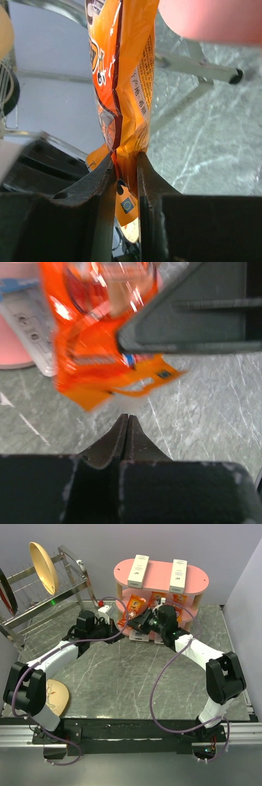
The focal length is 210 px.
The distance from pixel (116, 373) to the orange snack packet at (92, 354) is 15 mm.
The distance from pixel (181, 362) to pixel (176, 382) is 49 mm.
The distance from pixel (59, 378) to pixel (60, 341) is 17 mm.
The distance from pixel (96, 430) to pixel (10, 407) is 121 mm.
